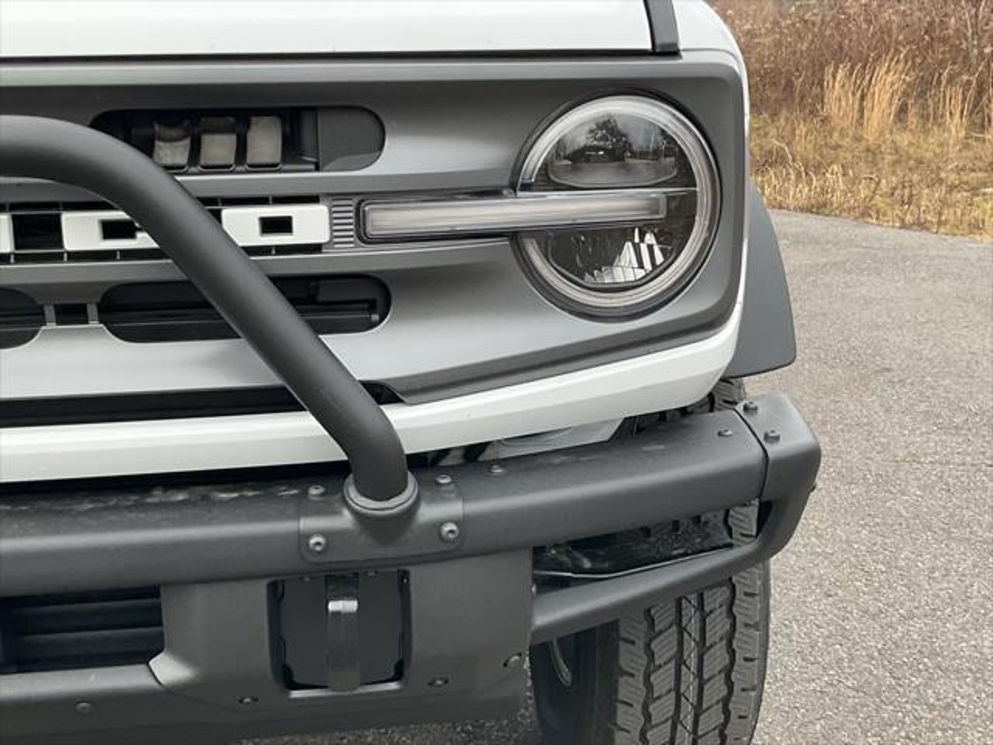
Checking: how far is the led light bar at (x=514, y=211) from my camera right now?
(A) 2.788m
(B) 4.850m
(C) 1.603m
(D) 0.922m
C
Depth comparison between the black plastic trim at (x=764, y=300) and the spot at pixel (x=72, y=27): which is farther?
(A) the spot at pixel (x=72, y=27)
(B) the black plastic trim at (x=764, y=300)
B
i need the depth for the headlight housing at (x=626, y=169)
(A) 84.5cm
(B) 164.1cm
B
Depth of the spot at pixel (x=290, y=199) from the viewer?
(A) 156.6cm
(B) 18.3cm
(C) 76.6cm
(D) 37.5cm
A
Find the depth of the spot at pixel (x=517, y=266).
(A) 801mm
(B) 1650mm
B
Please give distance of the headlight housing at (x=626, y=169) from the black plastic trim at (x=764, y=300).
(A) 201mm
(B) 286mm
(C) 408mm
B
